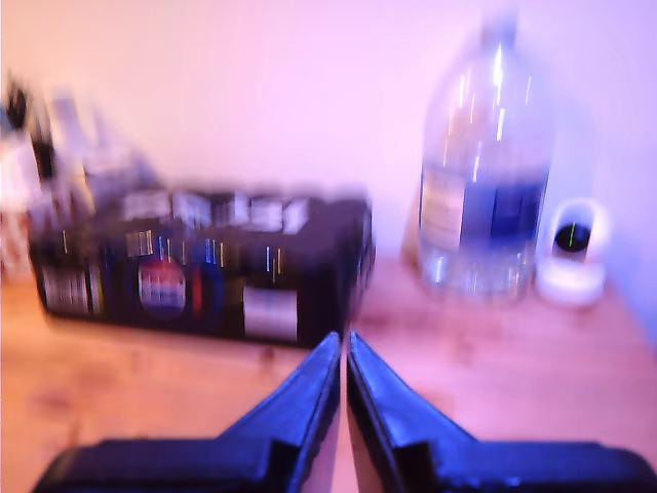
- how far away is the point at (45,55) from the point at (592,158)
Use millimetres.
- 835 millimetres
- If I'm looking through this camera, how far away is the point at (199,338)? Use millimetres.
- 537 millimetres
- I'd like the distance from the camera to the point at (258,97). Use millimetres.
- 686 millimetres
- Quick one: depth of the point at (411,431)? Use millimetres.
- 80 millimetres
